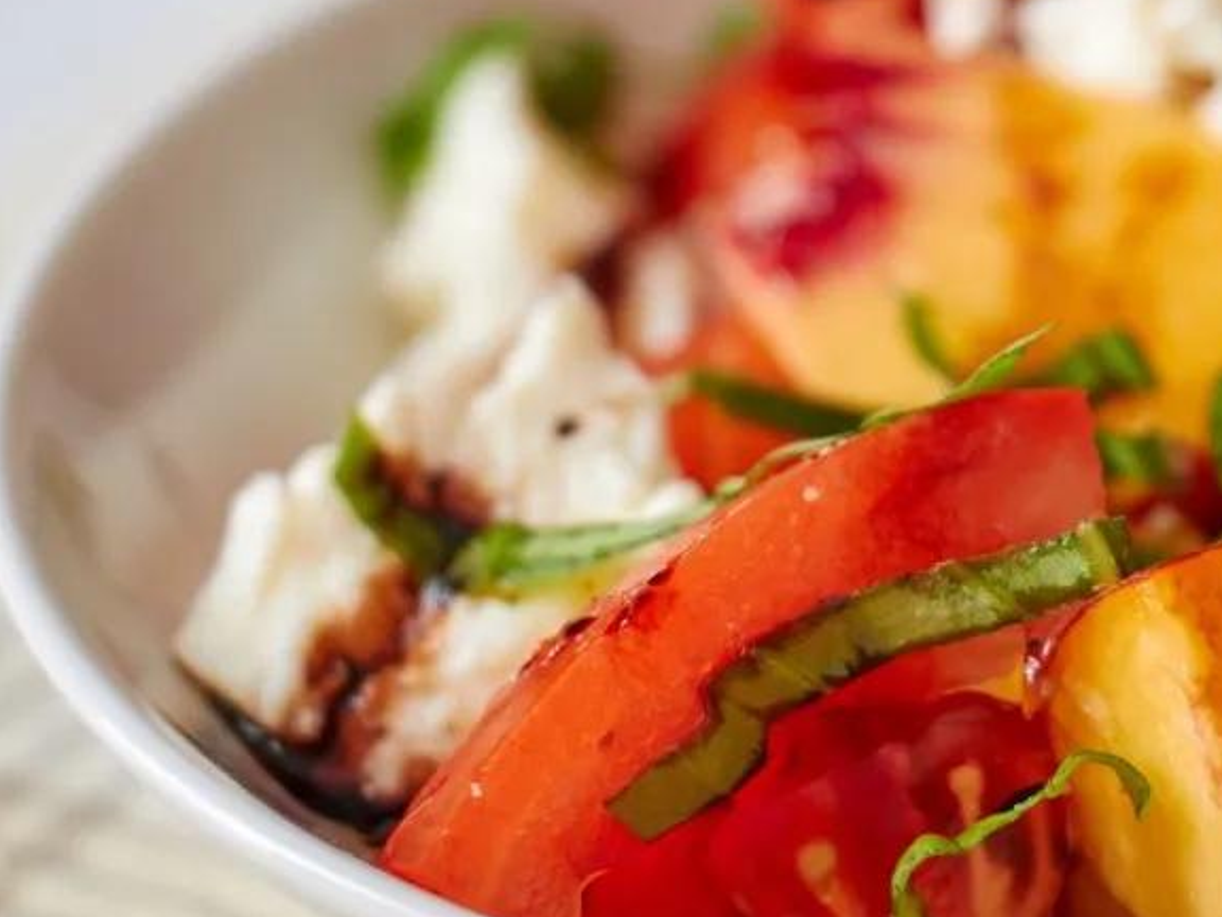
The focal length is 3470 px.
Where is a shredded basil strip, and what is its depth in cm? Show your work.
Location: (860, 650)
Edges: (609, 803), (1112, 518)
Size in pixels = sqrt((1112 - 609)^2 + (803 - 518)^2) = 578 px
Physical size: about 3.4 cm
Distance from the camera = focal length * physical size / size in pixels = 3470 * 3.4 / 578 = 20.4 cm
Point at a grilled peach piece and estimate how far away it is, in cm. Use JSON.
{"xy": [1010, 236], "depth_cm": 25.8}
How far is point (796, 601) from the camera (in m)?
0.205
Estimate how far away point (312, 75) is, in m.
0.289
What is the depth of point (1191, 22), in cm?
25.7
